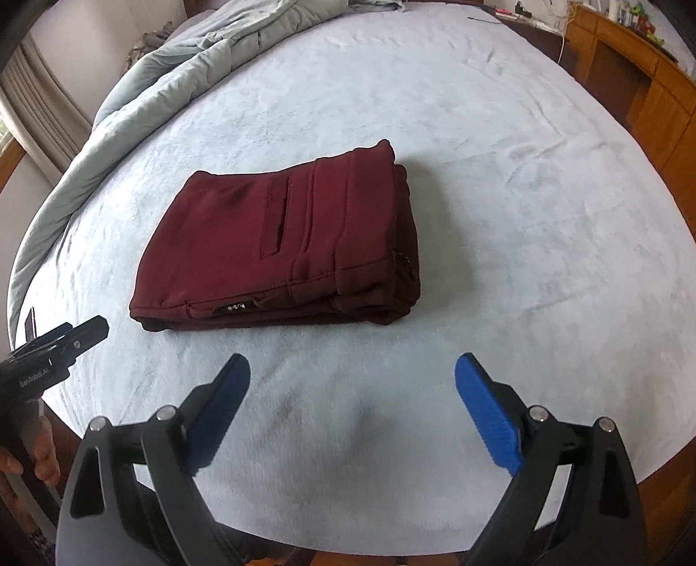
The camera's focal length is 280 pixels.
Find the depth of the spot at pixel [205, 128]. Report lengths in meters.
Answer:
Approximately 0.481 m.
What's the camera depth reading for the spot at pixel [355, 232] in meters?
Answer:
Approximately 0.201 m.
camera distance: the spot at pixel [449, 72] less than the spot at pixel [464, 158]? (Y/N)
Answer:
N.
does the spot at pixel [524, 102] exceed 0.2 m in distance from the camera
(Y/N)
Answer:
Y.
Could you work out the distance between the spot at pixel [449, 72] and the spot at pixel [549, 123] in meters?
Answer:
Approximately 0.255 m.
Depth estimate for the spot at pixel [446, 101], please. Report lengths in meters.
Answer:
Approximately 0.373 m.
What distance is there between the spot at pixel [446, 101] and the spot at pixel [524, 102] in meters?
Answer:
Approximately 0.186 m.
